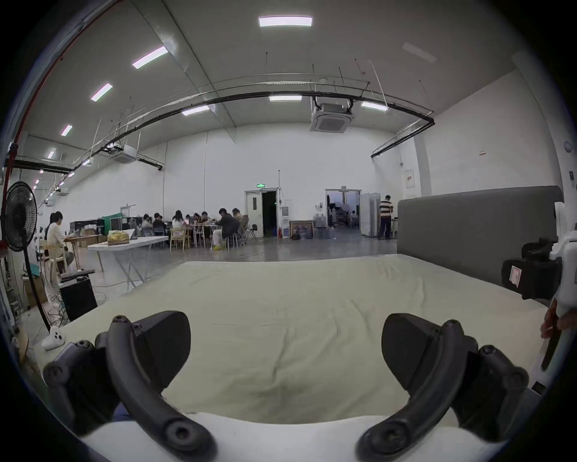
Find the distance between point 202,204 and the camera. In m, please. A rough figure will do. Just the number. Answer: 7.2
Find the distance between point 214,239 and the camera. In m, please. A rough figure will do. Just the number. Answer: 4.6
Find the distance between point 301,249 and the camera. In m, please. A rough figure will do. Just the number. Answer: 4.6
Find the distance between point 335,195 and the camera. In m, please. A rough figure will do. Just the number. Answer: 7.7
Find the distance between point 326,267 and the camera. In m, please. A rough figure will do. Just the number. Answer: 1.2
